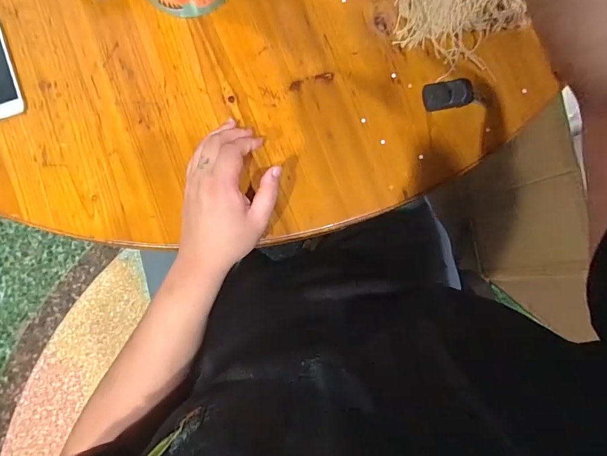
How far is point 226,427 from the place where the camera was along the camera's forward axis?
0.854ft

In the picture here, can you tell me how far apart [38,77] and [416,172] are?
49.7 cm

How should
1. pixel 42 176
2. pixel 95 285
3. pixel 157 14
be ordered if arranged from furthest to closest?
pixel 95 285 > pixel 157 14 > pixel 42 176

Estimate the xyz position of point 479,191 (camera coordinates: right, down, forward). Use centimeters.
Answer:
(35.4, -7.5, 74.1)

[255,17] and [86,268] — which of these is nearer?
[255,17]

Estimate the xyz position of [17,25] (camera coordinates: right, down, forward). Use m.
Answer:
(-0.370, -0.262, 0.440)

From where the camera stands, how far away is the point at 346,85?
47.1 centimetres

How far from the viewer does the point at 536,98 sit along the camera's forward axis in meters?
0.476

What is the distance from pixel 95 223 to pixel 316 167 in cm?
28.1

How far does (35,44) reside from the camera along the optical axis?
17.31 inches

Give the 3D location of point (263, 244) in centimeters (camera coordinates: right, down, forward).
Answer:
(-5.0, 2.0, 43.7)

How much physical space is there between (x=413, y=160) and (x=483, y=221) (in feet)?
1.196

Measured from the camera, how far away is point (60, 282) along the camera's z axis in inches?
43.94

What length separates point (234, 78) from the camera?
0.460 m

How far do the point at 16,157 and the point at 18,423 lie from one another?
3.522 ft

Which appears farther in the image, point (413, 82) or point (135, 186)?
point (413, 82)

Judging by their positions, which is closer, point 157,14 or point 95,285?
point 157,14

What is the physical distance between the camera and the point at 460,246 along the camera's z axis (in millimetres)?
827

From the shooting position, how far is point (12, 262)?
3.654 feet

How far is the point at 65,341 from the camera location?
1.104 meters

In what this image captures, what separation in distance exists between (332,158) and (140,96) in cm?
25.9

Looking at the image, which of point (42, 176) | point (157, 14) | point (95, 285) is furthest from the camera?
point (95, 285)

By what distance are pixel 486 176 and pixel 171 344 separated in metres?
0.644
